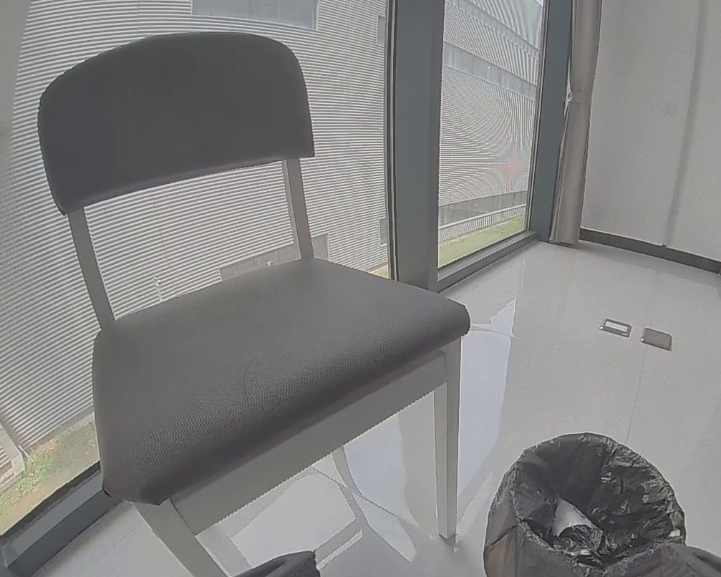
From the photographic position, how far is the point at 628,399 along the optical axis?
2.661ft

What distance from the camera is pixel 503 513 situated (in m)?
0.360

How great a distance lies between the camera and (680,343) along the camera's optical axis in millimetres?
1041

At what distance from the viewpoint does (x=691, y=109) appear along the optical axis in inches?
68.69

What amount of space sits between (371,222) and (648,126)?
214.9 cm

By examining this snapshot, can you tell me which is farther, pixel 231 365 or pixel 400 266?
pixel 400 266

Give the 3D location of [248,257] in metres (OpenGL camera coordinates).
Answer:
(-0.298, 0.086, -1.020)

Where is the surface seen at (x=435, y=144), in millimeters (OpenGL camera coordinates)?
(231, 494, -1236)

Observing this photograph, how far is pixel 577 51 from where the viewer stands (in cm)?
194.7

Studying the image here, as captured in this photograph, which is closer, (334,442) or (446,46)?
(334,442)

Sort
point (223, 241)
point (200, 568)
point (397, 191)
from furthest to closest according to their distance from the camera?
point (397, 191) → point (223, 241) → point (200, 568)

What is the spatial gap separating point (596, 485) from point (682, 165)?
2.597 meters

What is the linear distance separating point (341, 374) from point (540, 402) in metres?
0.763

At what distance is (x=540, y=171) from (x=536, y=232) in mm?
427

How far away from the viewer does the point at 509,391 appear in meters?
0.923

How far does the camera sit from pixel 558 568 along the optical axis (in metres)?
0.269

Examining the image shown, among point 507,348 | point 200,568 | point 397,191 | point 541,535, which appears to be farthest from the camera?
point 397,191

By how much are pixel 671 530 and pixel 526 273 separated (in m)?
1.665

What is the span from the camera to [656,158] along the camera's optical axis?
199.6 centimetres

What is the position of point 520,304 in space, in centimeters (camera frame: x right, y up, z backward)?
(65.6, -5.1, -144.5)

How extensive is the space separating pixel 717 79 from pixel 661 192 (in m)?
0.898

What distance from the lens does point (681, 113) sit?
70.75 inches
